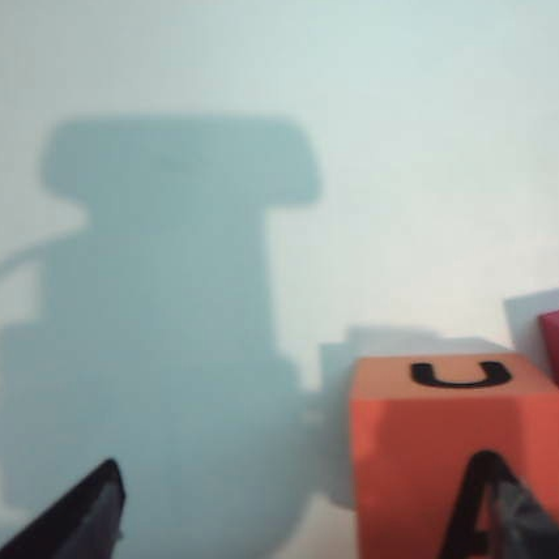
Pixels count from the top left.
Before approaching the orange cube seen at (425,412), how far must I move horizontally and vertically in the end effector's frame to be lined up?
24 mm right, 23 mm down

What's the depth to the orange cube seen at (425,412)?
141 mm

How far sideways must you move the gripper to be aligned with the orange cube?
24 mm right

